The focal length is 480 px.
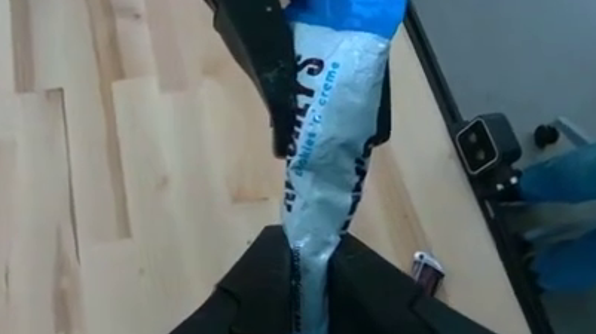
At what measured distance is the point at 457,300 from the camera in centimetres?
43.1

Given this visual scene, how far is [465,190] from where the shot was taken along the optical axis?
476 millimetres

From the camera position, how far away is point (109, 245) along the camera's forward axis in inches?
15.36

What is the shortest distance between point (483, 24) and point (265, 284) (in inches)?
73.85

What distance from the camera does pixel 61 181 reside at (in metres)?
0.403

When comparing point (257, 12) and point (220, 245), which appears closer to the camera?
point (257, 12)

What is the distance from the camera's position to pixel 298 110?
9.5 centimetres

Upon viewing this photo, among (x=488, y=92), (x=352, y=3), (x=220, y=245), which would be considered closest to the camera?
(x=352, y=3)

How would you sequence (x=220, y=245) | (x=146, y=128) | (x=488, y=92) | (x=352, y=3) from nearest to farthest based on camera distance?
(x=352, y=3) → (x=220, y=245) → (x=146, y=128) → (x=488, y=92)

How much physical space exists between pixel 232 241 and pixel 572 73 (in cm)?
169.3

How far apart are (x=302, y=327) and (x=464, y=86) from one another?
1650 mm

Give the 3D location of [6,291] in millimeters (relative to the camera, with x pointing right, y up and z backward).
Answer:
(-229, -98, -360)

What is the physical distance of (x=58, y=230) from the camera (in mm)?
386

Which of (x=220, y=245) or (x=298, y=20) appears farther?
(x=220, y=245)

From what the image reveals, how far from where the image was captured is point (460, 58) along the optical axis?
1.669 m

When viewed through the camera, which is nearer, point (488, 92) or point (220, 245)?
point (220, 245)

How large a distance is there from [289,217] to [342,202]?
0.011 m

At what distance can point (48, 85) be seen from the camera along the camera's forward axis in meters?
0.434

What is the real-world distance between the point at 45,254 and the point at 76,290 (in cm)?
4.0

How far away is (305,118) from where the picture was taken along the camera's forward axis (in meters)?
0.094

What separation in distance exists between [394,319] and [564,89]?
1861mm

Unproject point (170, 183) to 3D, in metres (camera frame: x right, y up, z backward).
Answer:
(-0.114, -0.015, -0.421)

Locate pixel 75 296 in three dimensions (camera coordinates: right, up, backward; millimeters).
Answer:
(-177, -103, -370)
